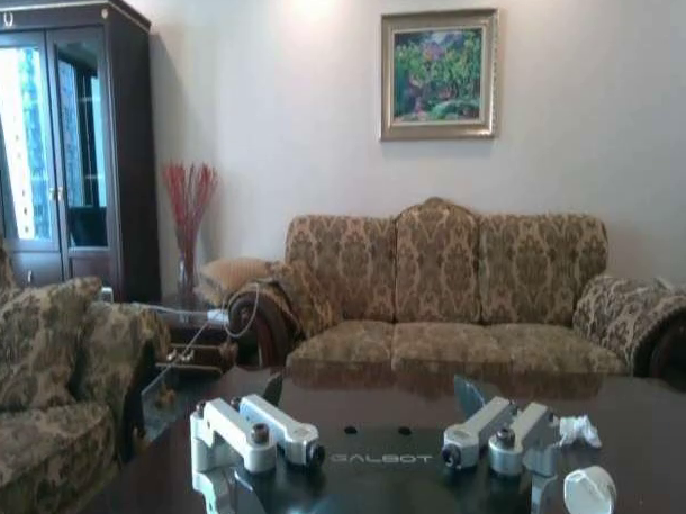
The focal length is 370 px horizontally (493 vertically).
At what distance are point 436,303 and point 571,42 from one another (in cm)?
165.5

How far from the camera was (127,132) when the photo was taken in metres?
2.704

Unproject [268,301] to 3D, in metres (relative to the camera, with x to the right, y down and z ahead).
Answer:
(-0.398, 0.177, 1.946)

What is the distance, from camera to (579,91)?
8.133 feet

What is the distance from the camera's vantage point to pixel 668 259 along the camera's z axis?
7.934 ft

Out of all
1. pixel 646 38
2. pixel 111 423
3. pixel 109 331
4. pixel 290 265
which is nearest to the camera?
pixel 111 423

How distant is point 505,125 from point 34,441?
2.795m

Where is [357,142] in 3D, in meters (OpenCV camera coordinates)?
(0.105, -0.648, 2.743)

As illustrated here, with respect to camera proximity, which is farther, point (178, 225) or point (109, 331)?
point (178, 225)

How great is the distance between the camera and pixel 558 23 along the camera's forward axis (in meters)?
2.482

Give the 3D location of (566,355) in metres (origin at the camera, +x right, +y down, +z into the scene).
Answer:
(1.069, 0.355, 1.708)

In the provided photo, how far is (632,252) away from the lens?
245.5 centimetres

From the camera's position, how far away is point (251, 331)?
1932 millimetres

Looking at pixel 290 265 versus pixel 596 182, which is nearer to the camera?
pixel 290 265

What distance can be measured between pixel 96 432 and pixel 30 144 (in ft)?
7.627

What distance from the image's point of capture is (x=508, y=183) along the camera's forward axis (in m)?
2.586

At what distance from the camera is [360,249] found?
246.6cm

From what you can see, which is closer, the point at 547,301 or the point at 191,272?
the point at 547,301

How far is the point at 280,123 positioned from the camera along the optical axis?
282.5 cm

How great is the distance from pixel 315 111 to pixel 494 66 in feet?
4.275

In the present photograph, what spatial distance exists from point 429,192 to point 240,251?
4.953ft

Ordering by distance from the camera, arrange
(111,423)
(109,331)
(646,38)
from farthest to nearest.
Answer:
(646,38), (109,331), (111,423)

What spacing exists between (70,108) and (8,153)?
0.580 m
